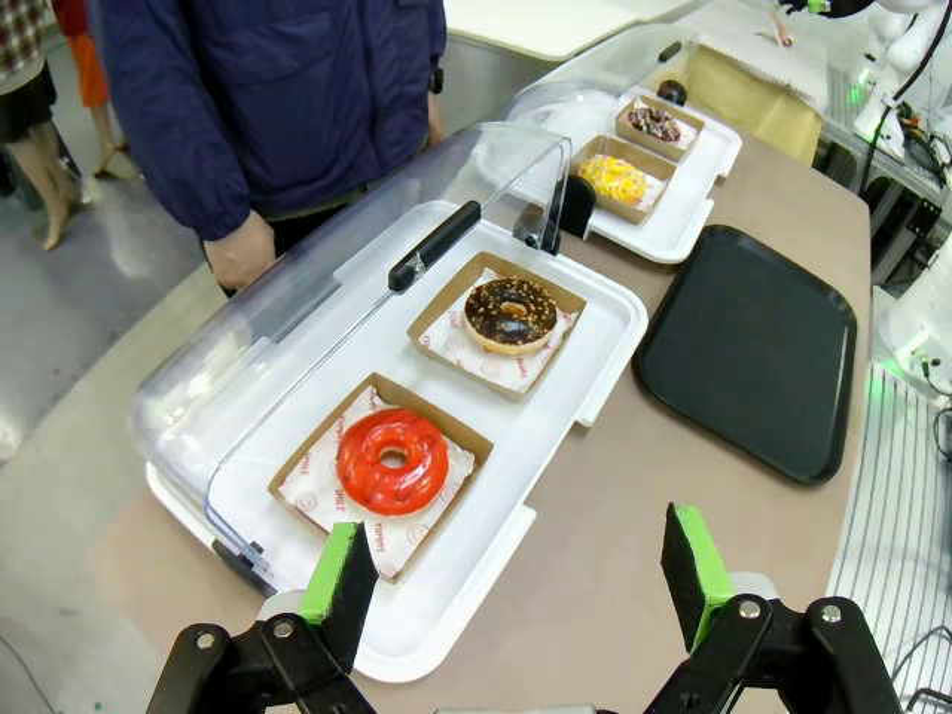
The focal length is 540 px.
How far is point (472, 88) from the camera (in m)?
1.24
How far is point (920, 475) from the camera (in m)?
0.64
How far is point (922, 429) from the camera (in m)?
0.69
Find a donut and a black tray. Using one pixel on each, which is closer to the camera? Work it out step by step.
Donut: pixel (384, 490), depth ≈ 40.5 cm
Black tray: pixel (748, 345), depth ≈ 58.5 cm
Depths: 40.5 < 58.5
Closer: donut
